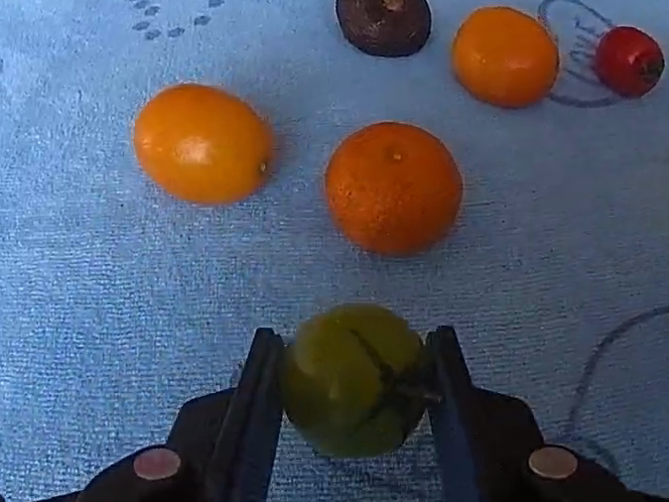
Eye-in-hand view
Pulled directly away from the camera, would the red tomato @ (x=626, y=56) lead the way ahead of the green tomato @ (x=352, y=366)?
Options: yes | no
yes
A guess about which side of the red tomato @ (x=626, y=56) the dark brown round fruit @ (x=386, y=15) is on turned out correct. Which side was guessed, right or left?
Options: right | left
left
If the red tomato @ (x=626, y=56) were in the middle of the frame, which direction, left or right, would the camera turn to put the orange @ (x=391, y=174) there instead?
Options: right | left
left
